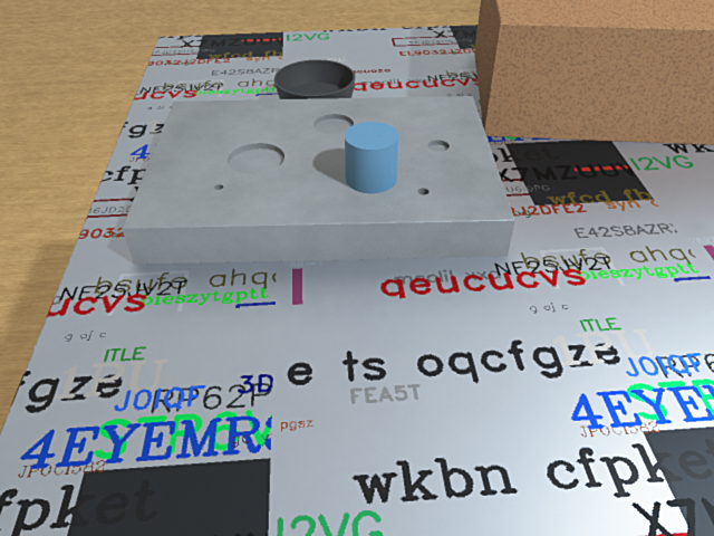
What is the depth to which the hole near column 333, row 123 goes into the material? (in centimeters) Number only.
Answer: 0.4
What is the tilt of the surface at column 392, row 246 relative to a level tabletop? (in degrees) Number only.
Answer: 90
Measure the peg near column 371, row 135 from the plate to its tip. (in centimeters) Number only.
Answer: 3.0
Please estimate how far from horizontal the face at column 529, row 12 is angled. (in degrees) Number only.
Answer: 0
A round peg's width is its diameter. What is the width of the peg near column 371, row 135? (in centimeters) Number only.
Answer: 3.1
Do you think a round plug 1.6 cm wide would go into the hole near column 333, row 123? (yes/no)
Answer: Yes
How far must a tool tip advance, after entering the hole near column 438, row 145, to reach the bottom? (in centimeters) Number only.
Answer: 0.4
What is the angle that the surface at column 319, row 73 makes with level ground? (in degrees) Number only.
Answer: 78
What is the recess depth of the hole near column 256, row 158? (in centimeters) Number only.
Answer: 0.4
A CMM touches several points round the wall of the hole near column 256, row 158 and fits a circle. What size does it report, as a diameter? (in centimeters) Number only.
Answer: 3.6
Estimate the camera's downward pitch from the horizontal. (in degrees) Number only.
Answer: 42
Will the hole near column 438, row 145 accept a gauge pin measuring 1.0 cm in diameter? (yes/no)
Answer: Yes
